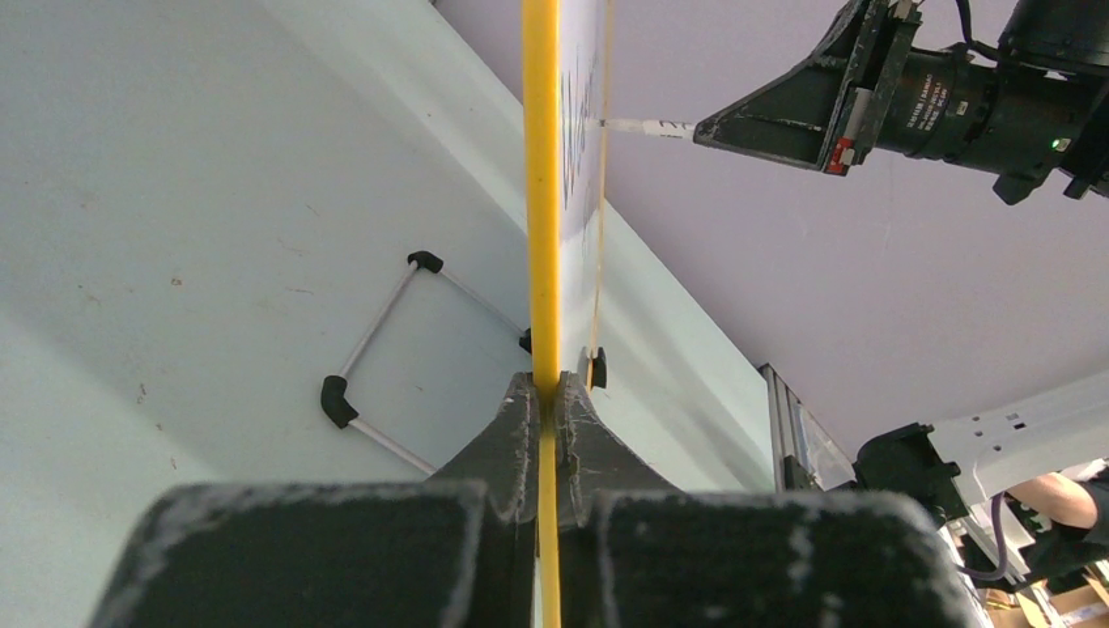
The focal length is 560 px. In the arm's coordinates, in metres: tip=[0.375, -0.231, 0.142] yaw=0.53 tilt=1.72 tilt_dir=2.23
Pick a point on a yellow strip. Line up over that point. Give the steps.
Yellow strip: at (544, 149)
Spot straight below the gripper: (310, 579)
Error right in the picture ≈ -0.043 m (as if seen from straight overhead; perspective puts the point's pixel right of the landing spot)
Error up in the picture ≈ 0.001 m
Picture right, in the arm's axes = (cos(yaw), sin(yaw)) = (cos(0.53), sin(0.53)) = (0.863, 0.506)
Picture up, in the arm's axes = (-sin(yaw), cos(yaw)) = (-0.506, 0.863)
Move = error right × picture right + error up × picture up = -0.043 × (0.863, 0.506) + 0.001 × (-0.506, 0.863) = (-0.038, -0.021) m
New position = tip + move = (0.375, -0.231) + (-0.038, -0.021) = (0.337, -0.252) m
Length of the move = √((-0.038)² + (-0.021)²) = 0.043 m
Lined up already (within 0.02 m)? 0.043 ≥ 0.02, so no
